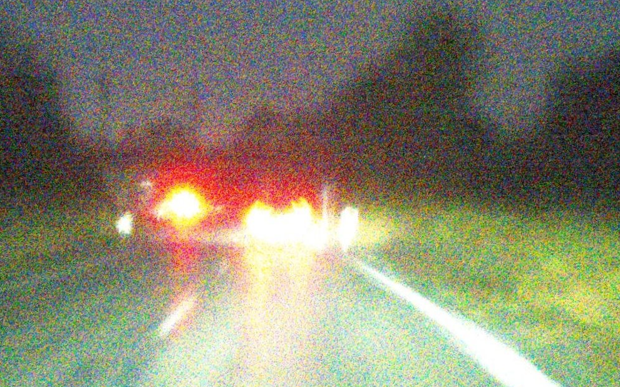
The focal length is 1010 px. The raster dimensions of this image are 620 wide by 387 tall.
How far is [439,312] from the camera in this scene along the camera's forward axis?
14.6 metres

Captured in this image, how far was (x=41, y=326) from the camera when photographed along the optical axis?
1254 cm

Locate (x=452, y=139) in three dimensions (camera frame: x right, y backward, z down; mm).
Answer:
(6637, -46989, -2417)

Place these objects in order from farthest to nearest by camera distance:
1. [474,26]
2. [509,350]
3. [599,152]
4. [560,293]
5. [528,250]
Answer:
[474,26] > [528,250] > [599,152] > [560,293] > [509,350]

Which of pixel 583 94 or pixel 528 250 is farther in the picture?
pixel 583 94

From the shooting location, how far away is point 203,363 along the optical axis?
9639mm

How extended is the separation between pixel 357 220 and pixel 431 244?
5209 millimetres

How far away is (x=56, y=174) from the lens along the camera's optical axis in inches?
1843

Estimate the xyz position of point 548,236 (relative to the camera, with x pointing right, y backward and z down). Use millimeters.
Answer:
(6639, -27983, 1147)

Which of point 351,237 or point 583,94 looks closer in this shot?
point 583,94

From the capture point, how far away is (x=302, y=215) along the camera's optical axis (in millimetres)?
32851

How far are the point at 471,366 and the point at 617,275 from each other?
10694 millimetres

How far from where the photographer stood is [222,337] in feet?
38.1

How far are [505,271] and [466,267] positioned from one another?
143 inches

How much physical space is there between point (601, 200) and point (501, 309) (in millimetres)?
10609

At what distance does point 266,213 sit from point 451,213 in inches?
480

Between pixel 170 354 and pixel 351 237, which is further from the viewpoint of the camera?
pixel 351 237

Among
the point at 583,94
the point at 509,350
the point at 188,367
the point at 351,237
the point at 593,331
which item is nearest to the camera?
the point at 188,367

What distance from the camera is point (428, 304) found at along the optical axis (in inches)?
616

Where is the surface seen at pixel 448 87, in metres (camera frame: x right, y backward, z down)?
(6.43, -46.82, -4.67)

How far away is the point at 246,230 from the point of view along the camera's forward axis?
106 ft

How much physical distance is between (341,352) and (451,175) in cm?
3687

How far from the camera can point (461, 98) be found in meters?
47.1
